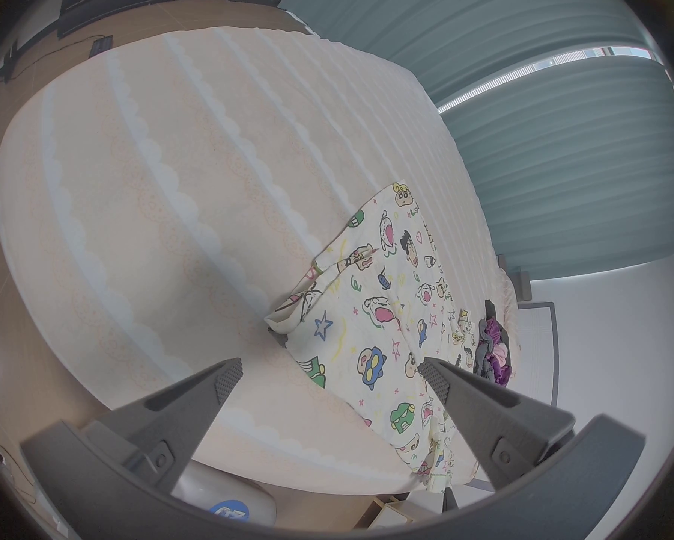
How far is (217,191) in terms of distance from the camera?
132mm

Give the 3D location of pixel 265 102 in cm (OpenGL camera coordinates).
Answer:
(-7.9, 18.9, -16.8)

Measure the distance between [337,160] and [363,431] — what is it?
331mm

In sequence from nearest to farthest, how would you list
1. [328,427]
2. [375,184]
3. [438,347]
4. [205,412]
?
[205,412]
[328,427]
[375,184]
[438,347]

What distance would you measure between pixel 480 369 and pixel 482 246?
1.889 feet

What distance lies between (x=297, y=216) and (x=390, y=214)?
0.510ft

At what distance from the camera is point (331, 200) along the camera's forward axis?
210 millimetres

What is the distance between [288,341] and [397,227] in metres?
0.23

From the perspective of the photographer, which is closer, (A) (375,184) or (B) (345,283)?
(B) (345,283)

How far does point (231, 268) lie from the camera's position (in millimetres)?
134

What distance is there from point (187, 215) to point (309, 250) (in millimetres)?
108

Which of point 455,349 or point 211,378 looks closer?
point 211,378

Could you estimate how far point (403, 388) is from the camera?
0.794 ft

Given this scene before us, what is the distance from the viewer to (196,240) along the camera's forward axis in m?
0.12

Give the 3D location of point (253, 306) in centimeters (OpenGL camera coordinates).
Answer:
(-6.4, -2.8, -14.0)

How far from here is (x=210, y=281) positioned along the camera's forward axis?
0.403 ft

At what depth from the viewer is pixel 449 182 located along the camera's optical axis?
56.1 cm

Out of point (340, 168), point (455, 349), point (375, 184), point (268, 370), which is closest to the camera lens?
point (268, 370)

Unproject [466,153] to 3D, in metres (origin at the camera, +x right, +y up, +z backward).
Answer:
(0.916, 0.811, -1.086)

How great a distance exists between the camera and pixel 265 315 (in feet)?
0.48

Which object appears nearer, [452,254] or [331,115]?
[331,115]

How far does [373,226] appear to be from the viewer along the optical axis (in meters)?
0.25

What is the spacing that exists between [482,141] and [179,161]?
1.60 meters
